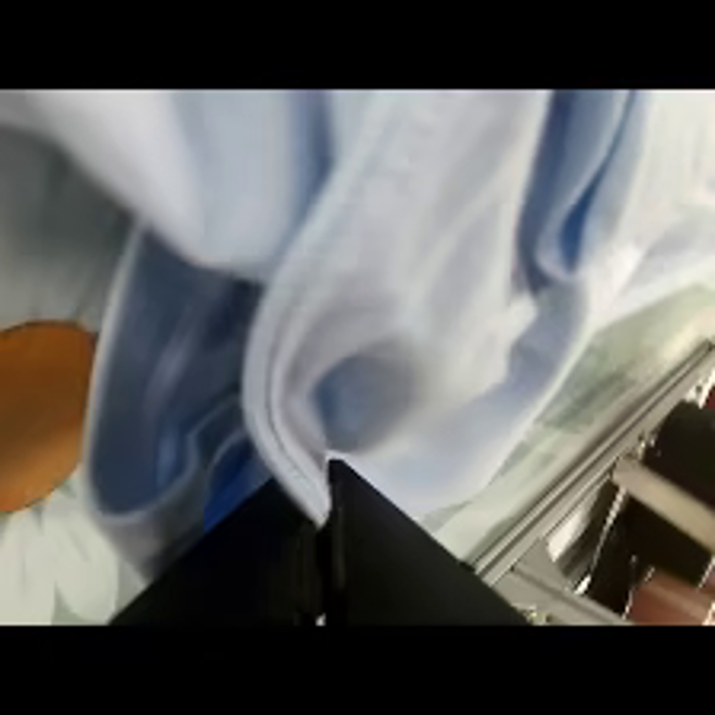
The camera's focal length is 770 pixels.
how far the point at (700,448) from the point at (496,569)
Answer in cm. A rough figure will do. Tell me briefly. 25 cm or so.
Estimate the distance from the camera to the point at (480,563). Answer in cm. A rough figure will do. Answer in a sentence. The point at (480,563) sits about 43 cm away.
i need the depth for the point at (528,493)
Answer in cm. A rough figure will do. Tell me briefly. Depth: 45 cm.
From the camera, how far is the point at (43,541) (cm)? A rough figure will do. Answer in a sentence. I'd estimate 16 cm.
